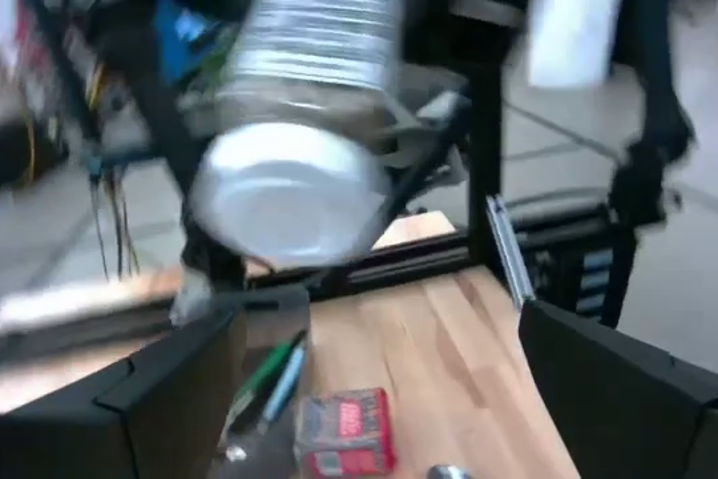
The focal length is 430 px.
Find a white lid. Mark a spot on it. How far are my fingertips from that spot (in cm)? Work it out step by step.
Where the fingertips would meet: pixel (385, 318), depth: about 11.0 cm
White lid: pixel (293, 185), depth: about 10.2 cm
Forward = object depth - fingertip depth = 10.2 - 11.0 = -0.8 cm
Right of the fingertips: about -2.3 cm
Down from the fingertips: about -3.3 cm
Distance = sqrt(forward^2 + right^2 + down^2) = sqrt((-0.8)^2 + (-2.3)^2 + (-3.3)^2) = 4.1 cm
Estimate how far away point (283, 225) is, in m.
0.113
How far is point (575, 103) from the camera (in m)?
3.762
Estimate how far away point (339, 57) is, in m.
0.123
